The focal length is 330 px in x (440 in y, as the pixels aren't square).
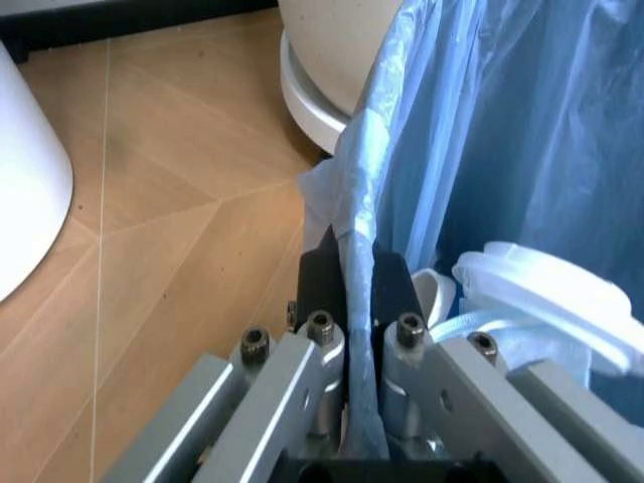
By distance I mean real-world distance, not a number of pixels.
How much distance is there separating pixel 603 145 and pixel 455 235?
3.74 inches

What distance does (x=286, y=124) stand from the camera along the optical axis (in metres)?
0.673

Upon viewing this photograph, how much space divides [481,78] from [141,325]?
1.605 feet

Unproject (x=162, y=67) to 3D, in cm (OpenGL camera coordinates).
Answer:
(-35.2, 29.2, -73.6)

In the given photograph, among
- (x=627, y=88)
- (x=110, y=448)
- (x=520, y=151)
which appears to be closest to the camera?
(x=627, y=88)

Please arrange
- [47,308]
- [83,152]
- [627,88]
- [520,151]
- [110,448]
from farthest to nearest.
[83,152] → [47,308] → [110,448] → [520,151] → [627,88]

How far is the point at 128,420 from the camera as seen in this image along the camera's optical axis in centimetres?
42.8

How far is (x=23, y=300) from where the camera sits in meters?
0.491

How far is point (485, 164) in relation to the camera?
0.217 metres

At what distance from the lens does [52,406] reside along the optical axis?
1.413 ft

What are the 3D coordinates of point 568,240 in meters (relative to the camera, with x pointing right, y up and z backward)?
(0.160, 0.000, -0.208)

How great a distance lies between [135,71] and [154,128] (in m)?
0.154

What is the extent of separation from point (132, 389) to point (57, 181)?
29.9 cm

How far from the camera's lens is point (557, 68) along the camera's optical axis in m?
0.177

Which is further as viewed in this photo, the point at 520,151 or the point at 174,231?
the point at 174,231

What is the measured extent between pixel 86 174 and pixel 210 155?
22.3 centimetres

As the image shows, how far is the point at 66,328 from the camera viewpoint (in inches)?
18.71

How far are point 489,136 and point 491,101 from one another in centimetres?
1.8

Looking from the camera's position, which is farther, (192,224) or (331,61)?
(192,224)

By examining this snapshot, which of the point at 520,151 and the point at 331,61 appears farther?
the point at 331,61

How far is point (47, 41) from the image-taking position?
738 mm

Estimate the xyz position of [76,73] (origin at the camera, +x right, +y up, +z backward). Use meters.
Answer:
(-0.529, 0.274, -0.715)

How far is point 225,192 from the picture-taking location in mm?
592
